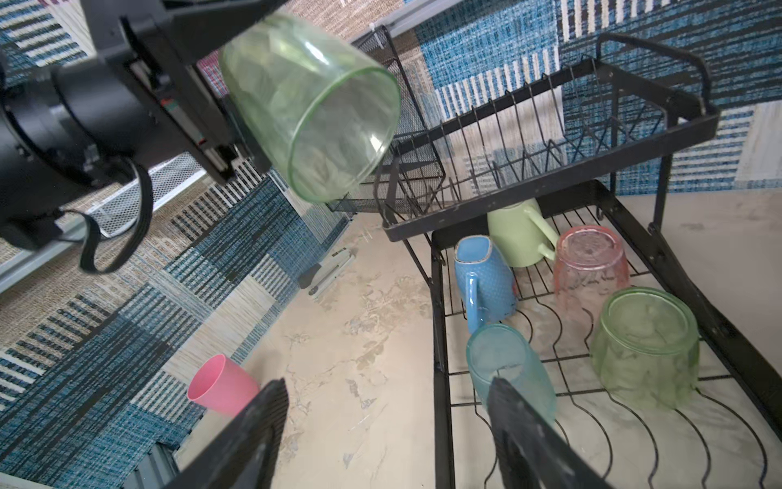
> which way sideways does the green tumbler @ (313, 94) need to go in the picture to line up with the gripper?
right
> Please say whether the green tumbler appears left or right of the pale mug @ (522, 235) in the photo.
left
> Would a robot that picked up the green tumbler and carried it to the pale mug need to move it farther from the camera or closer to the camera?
farther
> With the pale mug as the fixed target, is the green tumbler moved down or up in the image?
down
